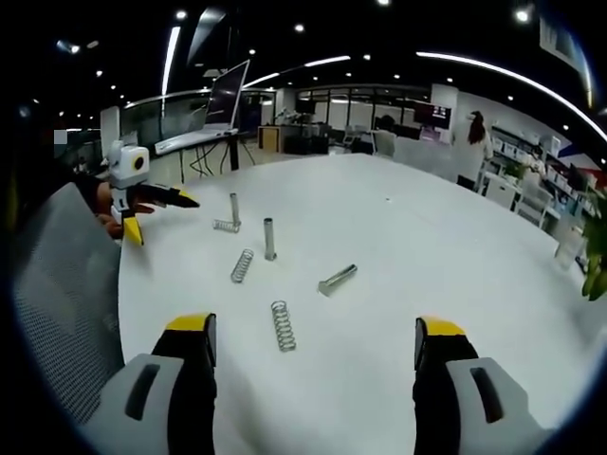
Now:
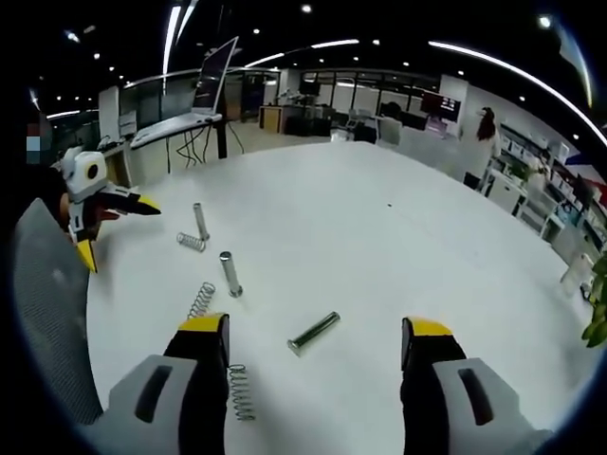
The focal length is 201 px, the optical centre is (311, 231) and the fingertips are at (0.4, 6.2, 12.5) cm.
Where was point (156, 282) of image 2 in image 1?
[197, 256]
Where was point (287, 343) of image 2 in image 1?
[319, 284]
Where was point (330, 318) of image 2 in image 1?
[350, 268]
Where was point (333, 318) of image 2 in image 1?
[353, 268]
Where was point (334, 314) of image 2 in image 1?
[353, 265]
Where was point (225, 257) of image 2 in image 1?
[267, 221]
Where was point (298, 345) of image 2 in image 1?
[327, 285]
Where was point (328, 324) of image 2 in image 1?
[349, 273]
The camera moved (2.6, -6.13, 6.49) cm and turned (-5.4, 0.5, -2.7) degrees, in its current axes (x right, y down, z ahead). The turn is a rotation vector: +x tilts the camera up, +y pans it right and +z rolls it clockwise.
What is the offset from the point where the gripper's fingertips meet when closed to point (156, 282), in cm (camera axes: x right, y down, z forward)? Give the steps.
In image 1: (197, 256)
Lens distortion: too large to triangulate
Estimated depth ~ 19.4 cm
Right of the camera ~ -19.7 cm
Down from the camera ~ 6.6 cm
Offset = (right, down, depth) - fingertips = (-19.7, 6.6, 19.4) - (0.4, 6.2, 12.5) = (-20.1, 0.4, 6.9) cm
If I closed now, would that point be between the fingertips? no
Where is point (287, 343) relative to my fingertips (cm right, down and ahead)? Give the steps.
In image 1: (319, 284)
Lens distortion: too large to triangulate
Estimated depth ~ 16.5 cm
Right of the camera ~ -2.2 cm
Down from the camera ~ 10.5 cm
Offset = (right, down, depth) - fingertips = (-2.2, 10.5, 16.5) - (0.4, 6.2, 12.5) = (-2.6, 4.3, 4.0) cm
If I closed now, would that point be between the fingertips? no
